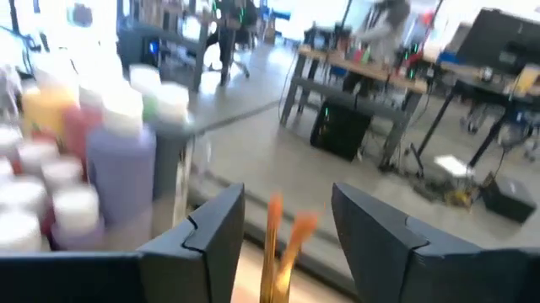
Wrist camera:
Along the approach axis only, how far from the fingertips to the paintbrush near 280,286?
0.8 in
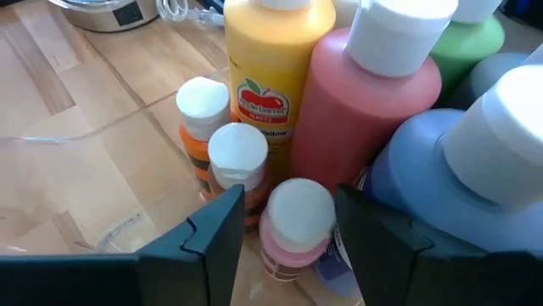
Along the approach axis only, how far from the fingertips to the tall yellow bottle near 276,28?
0.9 in
